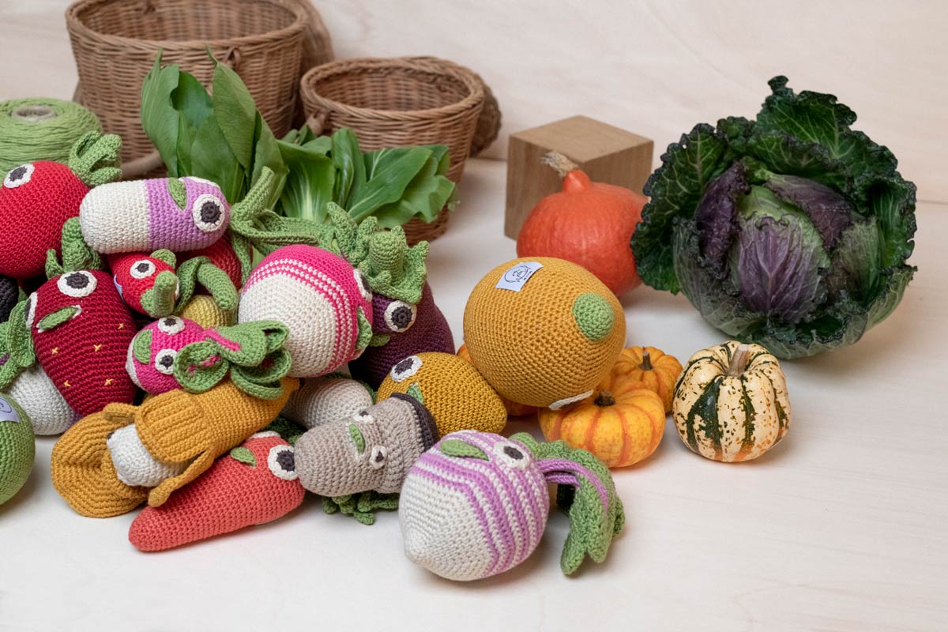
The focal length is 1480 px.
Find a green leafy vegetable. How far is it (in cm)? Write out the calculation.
Location: (782, 224)
Edge pixels: (648, 202), (910, 250)
Size in the image = √((910 − 648)² + (250 − 202)²) = 266 px
True size ≈ 24.1 cm
Distance from the camera = focal length × true size ÷ size in the image = 1480 × 24.1 ÷ 266 = 134.1 cm
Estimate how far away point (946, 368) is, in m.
1.39
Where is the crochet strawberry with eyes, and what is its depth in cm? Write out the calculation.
Location: (80, 328)
Edge pixels: (63, 226), (95, 411)
Size in the image = √((95 − 63)² + (411 − 226)²) = 188 px
True size ≈ 14.8 cm
Distance from the camera = focal length × true size ÷ size in the image = 1480 × 14.8 ÷ 188 = 116.5 cm
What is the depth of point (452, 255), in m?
1.59
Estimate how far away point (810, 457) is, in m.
1.24
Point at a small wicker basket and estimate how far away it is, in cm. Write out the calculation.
Location: (399, 110)
Edge pixels: (306, 73), (471, 139)
Size in the image = √((471 − 306)² + (139 − 73)²) = 178 px
True size ≈ 19.6 cm
Distance from the camera = focal length × true size ÷ size in the image = 1480 × 19.6 ÷ 178 = 163.0 cm
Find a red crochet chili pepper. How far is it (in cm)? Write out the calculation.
Location: (224, 497)
Edge pixels: (132, 542), (293, 462)
Size in the image = √((293 − 132)² + (542 − 462)²) = 180 px
True size ≈ 13.4 cm
Distance from the camera = focal length × true size ÷ size in the image = 1480 × 13.4 ÷ 180 = 110.2 cm
